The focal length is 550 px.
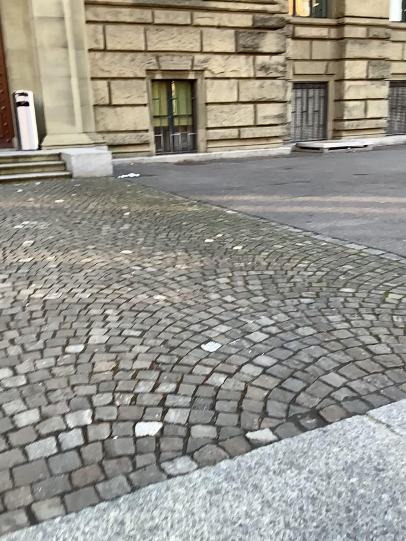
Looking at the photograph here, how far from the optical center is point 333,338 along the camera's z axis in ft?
8.69

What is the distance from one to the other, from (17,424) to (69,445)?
260 mm

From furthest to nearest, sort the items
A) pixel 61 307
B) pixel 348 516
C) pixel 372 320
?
pixel 61 307
pixel 372 320
pixel 348 516

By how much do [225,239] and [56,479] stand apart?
3066mm

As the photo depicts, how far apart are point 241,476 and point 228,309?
4.70 feet

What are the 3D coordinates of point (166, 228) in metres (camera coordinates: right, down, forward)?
(-0.33, -0.37, 4.94)

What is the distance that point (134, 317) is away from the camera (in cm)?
296

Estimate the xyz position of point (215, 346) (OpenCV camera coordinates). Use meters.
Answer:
(0.06, 0.36, 2.60)

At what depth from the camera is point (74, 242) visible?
15.0ft

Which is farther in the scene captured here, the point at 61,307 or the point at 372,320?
the point at 61,307

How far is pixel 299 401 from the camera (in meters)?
2.12

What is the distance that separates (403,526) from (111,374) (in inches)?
51.4

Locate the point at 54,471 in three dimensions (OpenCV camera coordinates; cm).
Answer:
(-47, 64, 174)

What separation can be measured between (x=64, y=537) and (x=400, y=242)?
3.56 metres

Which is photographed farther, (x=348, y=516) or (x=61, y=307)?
(x=61, y=307)

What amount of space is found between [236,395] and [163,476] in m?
0.55

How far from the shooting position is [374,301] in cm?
310

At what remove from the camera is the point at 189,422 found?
1995 millimetres

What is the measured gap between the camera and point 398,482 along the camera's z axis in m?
1.62

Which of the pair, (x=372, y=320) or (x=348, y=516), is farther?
(x=372, y=320)

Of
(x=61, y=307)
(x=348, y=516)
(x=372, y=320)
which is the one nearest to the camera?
(x=348, y=516)

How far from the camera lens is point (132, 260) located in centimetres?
404

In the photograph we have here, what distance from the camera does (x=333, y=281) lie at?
3478 millimetres
